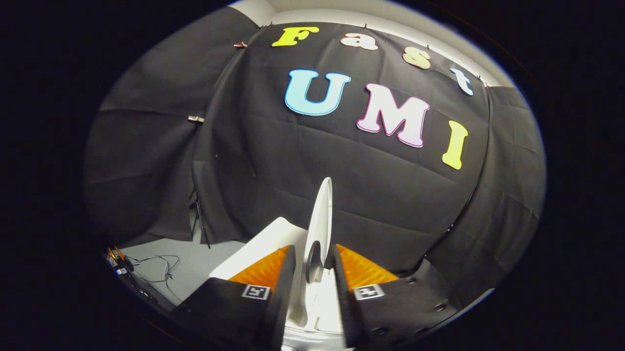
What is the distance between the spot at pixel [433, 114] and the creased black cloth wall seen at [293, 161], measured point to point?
about 79.9cm
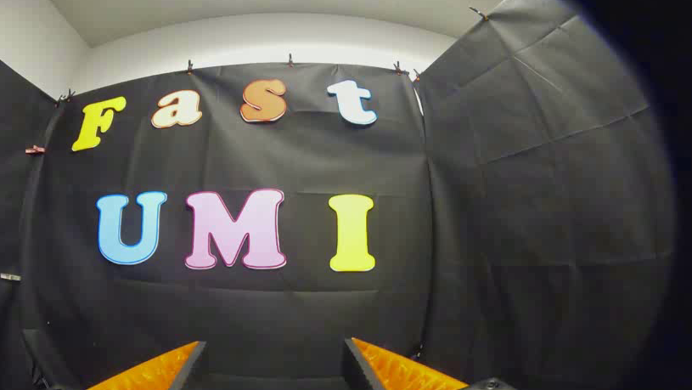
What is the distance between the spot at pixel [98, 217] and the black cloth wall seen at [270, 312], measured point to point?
about 78.7cm
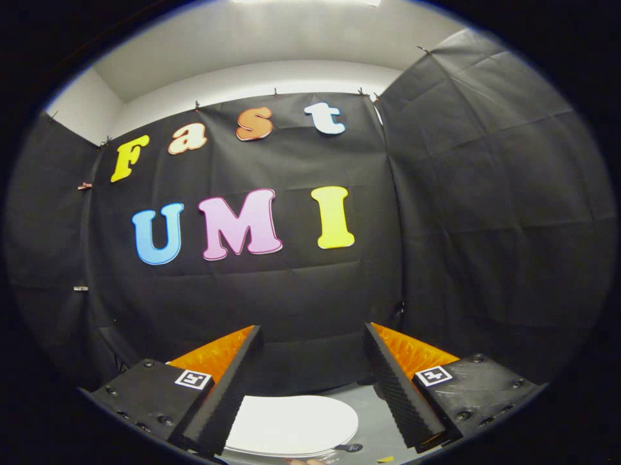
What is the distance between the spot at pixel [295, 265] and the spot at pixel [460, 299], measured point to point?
about 66.6cm
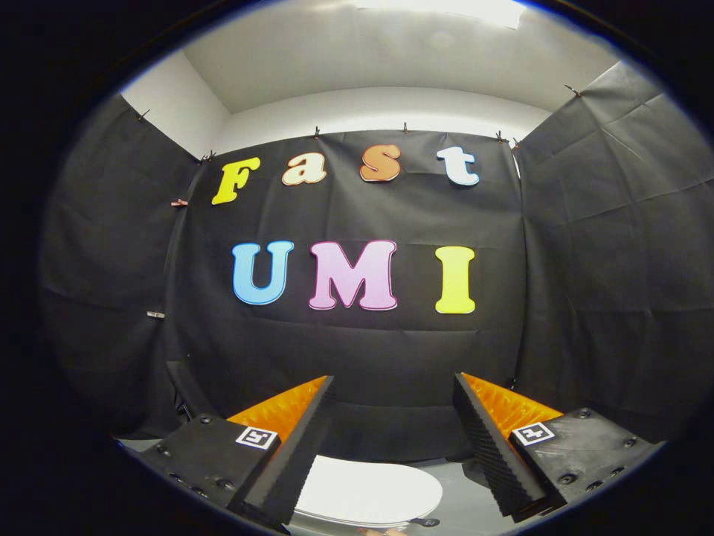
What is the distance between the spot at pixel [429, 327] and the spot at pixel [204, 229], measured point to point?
about 124.6cm
